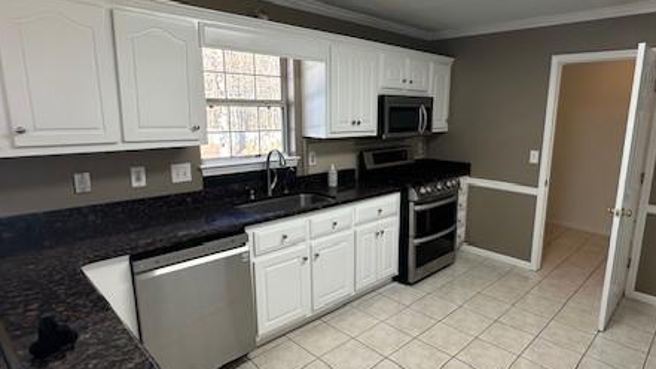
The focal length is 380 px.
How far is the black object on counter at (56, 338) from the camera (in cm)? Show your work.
Edges: (55, 317), (38, 366)
Real span ≈ 14.7 cm
Span in pixels = √((55 − 38)² + (366 − 317)²) = 52 px
Distance = focal length × real span ÷ span in pixels = 380 × 14.7 ÷ 52 = 107.4 cm
